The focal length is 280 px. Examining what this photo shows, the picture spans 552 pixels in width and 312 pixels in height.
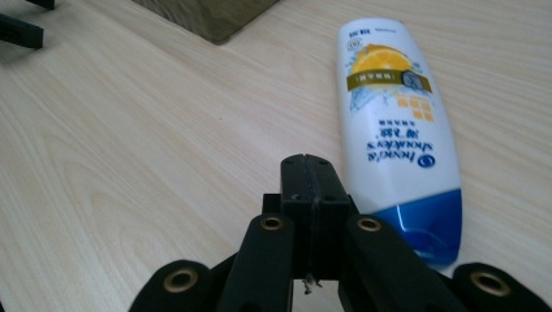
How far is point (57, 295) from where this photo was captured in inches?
6.21

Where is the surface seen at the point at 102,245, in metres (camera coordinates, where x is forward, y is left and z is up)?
(0.171, 0.105, -0.054)

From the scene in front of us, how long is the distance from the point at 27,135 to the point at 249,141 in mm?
188

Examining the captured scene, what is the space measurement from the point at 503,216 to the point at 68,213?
26.2cm

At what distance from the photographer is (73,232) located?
178mm

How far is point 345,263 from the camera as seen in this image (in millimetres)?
73

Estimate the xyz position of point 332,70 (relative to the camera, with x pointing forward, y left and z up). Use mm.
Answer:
(228, -46, 69)

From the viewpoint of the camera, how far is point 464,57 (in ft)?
0.713

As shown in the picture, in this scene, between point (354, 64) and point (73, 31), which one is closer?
point (354, 64)

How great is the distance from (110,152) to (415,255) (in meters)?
0.216

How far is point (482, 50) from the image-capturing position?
8.63 inches

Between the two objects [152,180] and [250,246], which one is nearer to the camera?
[250,246]

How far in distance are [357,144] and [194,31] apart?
20.6 cm

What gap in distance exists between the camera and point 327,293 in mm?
132

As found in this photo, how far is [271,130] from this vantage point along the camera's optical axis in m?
0.202

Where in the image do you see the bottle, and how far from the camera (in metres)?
(397,130), 0.148 metres

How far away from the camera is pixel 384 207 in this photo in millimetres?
129

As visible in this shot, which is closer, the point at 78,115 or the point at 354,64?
the point at 354,64
